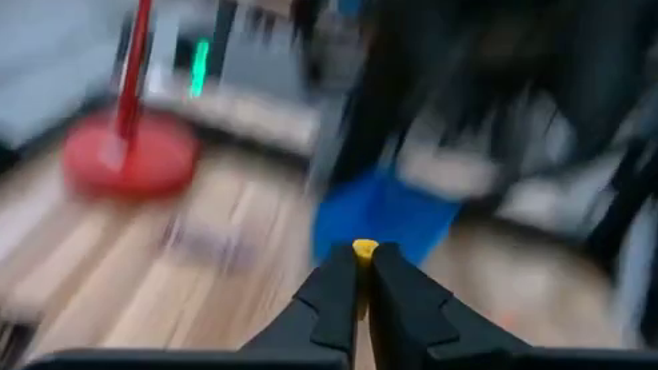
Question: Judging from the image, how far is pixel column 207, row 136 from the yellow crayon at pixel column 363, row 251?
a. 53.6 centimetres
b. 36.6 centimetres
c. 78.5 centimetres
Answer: a. 53.6 centimetres

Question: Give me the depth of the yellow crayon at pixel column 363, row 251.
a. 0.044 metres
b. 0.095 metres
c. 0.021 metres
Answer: b. 0.095 metres

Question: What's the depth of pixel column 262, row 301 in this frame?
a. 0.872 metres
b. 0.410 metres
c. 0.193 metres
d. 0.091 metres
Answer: b. 0.410 metres

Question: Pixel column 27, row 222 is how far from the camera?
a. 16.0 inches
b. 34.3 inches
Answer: a. 16.0 inches

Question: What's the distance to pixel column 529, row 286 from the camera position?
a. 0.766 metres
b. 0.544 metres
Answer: b. 0.544 metres

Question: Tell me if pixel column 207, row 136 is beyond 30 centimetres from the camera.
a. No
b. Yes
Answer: b. Yes

